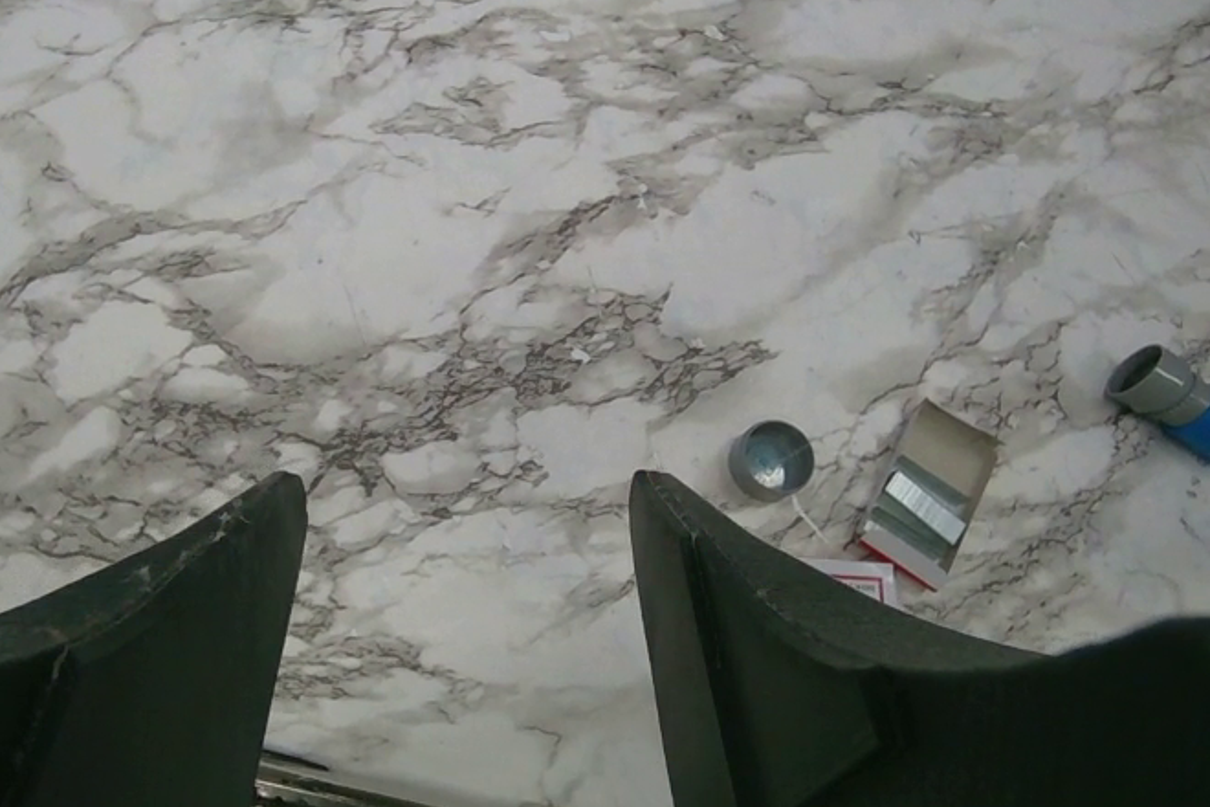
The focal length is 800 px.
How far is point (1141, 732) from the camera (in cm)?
3.7
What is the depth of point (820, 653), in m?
0.07
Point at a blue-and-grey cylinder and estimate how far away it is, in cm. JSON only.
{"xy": [1207, 417], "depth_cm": 34.9}
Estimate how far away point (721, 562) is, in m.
0.10
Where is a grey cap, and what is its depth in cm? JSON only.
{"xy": [1157, 387], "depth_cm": 35.1}
